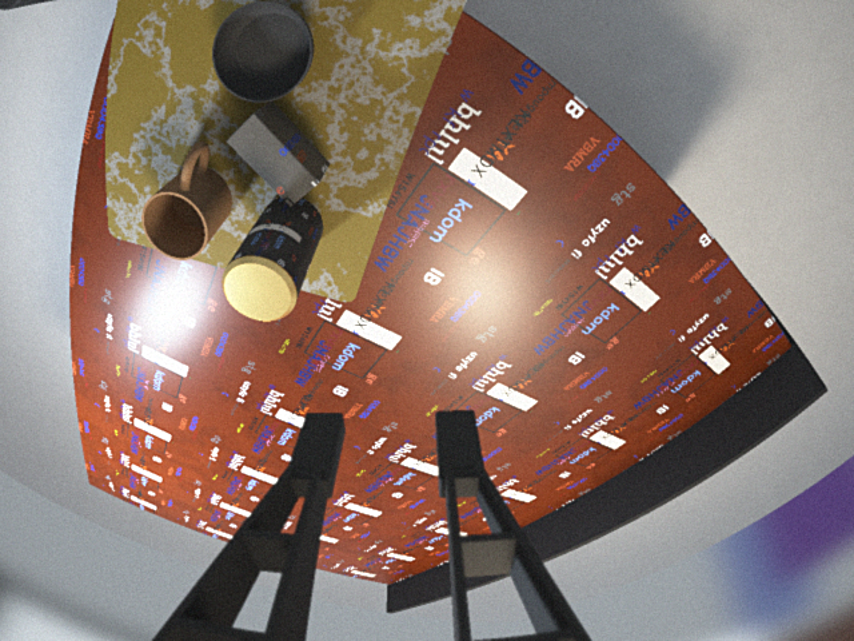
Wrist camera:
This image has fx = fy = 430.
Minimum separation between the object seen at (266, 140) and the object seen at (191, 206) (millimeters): 31 mm
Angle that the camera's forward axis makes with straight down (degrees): 40 degrees
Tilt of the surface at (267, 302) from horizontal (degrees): 0 degrees
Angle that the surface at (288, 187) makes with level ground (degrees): 0 degrees
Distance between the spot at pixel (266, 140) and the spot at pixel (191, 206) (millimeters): 145 mm
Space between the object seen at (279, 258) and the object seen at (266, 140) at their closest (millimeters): 11 mm
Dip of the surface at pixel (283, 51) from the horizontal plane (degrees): 0 degrees
